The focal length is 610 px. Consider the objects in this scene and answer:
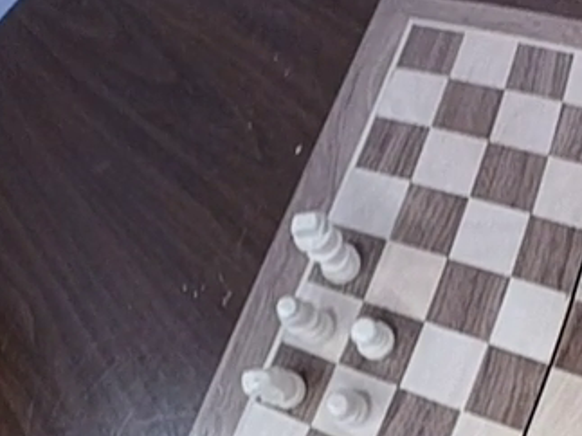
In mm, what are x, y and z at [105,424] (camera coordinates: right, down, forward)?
(-106, 117, 324)

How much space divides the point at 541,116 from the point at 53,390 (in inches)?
12.43

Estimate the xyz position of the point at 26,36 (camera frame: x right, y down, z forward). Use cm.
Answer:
(-23.5, -16.5, 49.8)

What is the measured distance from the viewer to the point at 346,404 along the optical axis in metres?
0.23

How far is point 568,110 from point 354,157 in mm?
109

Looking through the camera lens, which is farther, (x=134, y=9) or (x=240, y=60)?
(x=134, y=9)

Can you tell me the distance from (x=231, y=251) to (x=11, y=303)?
0.17 metres

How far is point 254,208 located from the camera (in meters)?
0.34

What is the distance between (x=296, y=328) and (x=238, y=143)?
5.87 inches

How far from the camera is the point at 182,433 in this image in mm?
306

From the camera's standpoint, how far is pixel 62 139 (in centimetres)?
42.5

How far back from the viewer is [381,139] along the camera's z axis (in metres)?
0.30

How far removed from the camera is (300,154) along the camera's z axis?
34.5 cm

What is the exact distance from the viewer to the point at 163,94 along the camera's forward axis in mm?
403

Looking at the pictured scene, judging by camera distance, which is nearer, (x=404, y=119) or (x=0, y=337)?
(x=404, y=119)

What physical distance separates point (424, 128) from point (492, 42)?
0.06 metres

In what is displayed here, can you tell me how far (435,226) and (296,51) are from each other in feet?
0.53

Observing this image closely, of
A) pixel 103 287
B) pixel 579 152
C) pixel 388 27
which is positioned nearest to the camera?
pixel 579 152

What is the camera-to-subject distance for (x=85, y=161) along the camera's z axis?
1.334 ft

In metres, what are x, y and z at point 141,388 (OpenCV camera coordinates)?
(-0.083, 0.094, 0.325)

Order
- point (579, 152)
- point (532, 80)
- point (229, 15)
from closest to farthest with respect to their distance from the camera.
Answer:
point (579, 152) < point (532, 80) < point (229, 15)

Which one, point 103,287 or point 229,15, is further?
point 229,15

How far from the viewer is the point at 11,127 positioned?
455 mm
